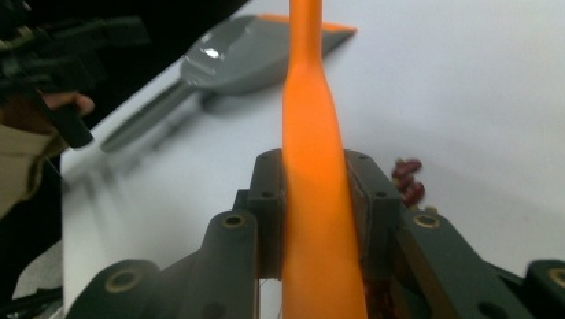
What's the range from the camera to the spot at pixel column 543, row 71 (centimetres)? Roughly is fine. Answer in a sentence.
It's roughly 17 centimeters from the lens.
How far off is the spot at pixel column 78, row 207 from whoever took this picture (centimetres)? Roughly is fine. Tell me briefly.
Roughly 31 centimeters from the viewpoint.
Based on this photo, what's the distance between the spot at pixel column 78, row 207 and the spot at pixel column 543, row 71 (centimetres)? Roughly is fine. Tell me briefly.
Roughly 40 centimeters in a straight line.
